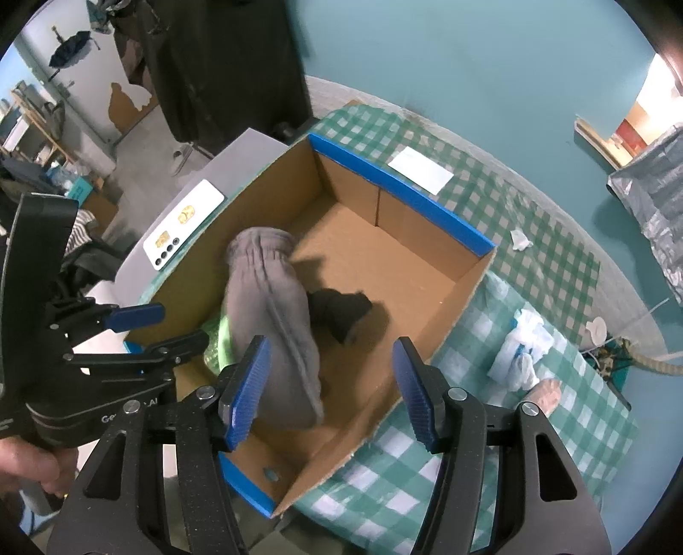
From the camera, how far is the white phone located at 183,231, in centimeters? 36.3 cm.
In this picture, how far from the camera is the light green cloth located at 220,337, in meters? 0.286 m.
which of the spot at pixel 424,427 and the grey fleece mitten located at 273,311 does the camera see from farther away The grey fleece mitten located at 273,311.
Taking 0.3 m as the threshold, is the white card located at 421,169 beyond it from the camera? Yes.
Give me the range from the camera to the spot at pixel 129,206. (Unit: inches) 54.8 in.
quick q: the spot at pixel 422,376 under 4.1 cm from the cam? No.
